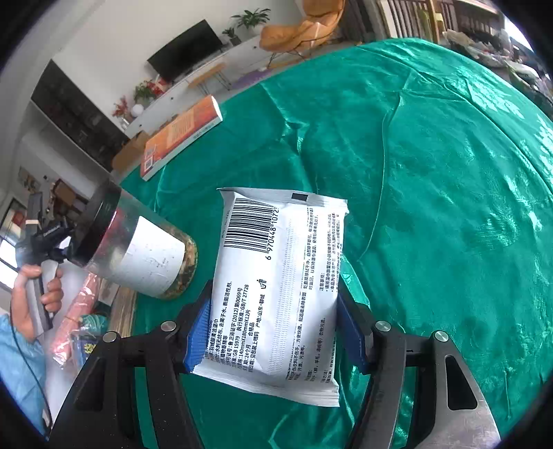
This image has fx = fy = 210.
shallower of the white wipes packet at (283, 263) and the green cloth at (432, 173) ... the white wipes packet
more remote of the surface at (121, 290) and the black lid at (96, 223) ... the surface at (121, 290)
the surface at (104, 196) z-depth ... 129mm
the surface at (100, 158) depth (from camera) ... 2477mm
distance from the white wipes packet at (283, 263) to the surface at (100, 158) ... 3867mm
